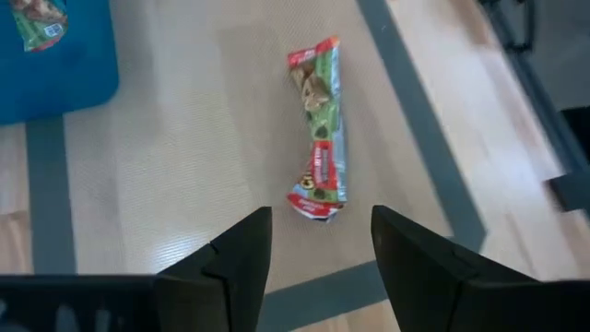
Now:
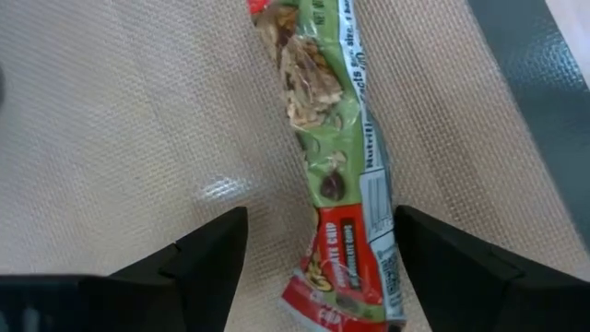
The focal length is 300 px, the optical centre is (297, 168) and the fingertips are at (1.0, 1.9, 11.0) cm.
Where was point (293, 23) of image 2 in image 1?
[312, 70]
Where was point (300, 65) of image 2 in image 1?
[312, 86]
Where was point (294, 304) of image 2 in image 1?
[293, 203]
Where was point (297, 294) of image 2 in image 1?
[295, 198]
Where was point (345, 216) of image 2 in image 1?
[325, 145]
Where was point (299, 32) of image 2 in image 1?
[314, 73]
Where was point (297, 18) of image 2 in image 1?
[314, 69]
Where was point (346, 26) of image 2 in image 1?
[333, 74]
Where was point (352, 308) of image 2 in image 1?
[321, 196]
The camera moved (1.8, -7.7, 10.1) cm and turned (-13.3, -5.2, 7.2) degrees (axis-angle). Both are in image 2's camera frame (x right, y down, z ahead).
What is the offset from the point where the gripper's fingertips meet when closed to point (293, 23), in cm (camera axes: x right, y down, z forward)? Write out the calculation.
Match in image 1: (312, 70)
Lens distortion: small
With the camera's turn undone = (312, 70) rotated by (13.3, 5.2, -7.2) degrees = (324, -19)
Parallax in y = -19 - 23 = -42 px
Pixels from centre = -19 - 168 = -187 px
Depth = (focal length × move down - pixels from centre × move ahead) / parallax = (300 × (-7.7) - (-187) × 10.1) / (-42) = (-2310 - (-1888.7)) / (-42) = -421.3 / (-42) = 10.0 cm
Right of the camera = (x - centre x) × depth / focal length = (293 - 297) × 10.0 / 300 = -0.1 cm
Down from the camera = (y - centre y) × depth / focal length = (23 - 168) × 10.0 / 300 = -4.8 cm
From the fingertips = (right, down, depth) - fingertips = (-0.1, -4.8, 10.0) - (1.0, 1.9, 11.0) = (-1.1, -6.7, -1.0) cm
If I closed now, would that point be between the fingertips? no
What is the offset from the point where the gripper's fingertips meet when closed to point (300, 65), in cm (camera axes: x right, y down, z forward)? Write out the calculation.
Match in image 1: (312, 86)
Lens distortion: small
With the camera's turn undone = (312, 86) rotated by (13.3, 5.2, -7.2) degrees = (326, 0)
Parallax in y = 0 - 65 = -65 px
Pixels from centre = 0 - 168 = -168 px
Depth = (focal length × move down - pixels from centre × move ahead) / parallax = (300 × (-7.7) - (-168) × 10.1) / (-65) = (-2310 - (-1696.8)) / (-65) = -613.2 / (-65) = 9.4 cm
Right of the camera = (x - centre x) × depth / focal length = (300 - 297) × 9.4 / 300 = 0.1 cm
Down from the camera = (y - centre y) × depth / focal length = (65 - 168) × 9.4 / 300 = -3.2 cm
From the fingertips = (right, down, depth) - fingertips = (0.1, -3.2, 9.4) - (1.0, 1.9, 11.0) = (-0.9, -5.1, -1.6) cm
If I closed now, would that point be between the fingertips? no
